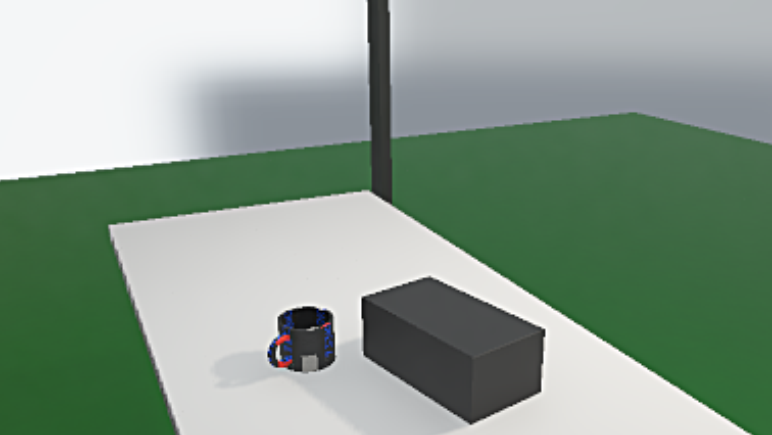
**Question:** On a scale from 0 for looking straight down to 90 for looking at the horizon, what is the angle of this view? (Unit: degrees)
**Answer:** ~72°

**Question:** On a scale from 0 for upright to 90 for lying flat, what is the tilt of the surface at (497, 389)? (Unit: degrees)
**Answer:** ~0°

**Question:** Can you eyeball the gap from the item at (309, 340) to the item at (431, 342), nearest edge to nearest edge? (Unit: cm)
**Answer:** ~3.7 centimeters

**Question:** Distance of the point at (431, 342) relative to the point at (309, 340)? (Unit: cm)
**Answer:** ~17.2 centimeters

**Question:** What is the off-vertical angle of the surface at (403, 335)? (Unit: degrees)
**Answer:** ~0°

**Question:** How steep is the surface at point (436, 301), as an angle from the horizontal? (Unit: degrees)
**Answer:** ~0°

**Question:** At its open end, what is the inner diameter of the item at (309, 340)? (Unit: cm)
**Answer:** ~6.5 centimeters

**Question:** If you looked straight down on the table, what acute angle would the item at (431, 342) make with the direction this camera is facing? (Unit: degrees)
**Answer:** ~36°

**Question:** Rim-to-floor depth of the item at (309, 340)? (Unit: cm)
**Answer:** ~5.8 centimeters

